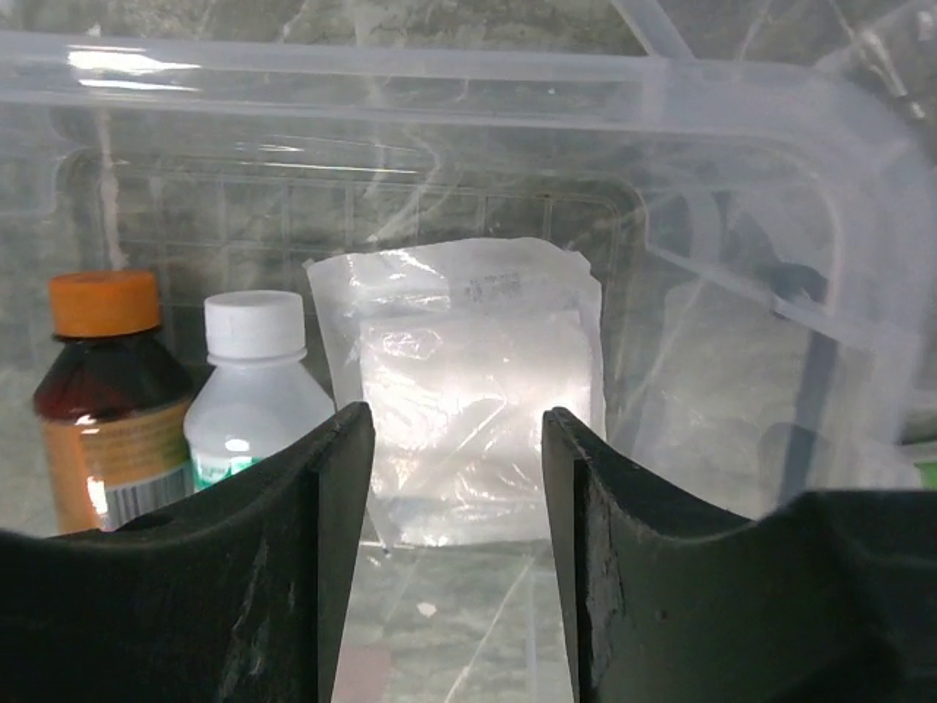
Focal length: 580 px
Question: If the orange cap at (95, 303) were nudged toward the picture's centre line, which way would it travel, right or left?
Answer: Right

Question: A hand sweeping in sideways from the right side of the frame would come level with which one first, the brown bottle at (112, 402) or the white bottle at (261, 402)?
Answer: The white bottle

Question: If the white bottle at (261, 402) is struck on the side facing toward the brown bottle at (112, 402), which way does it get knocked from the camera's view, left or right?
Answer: Right

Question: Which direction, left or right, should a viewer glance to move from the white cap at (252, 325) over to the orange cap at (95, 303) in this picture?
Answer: Left

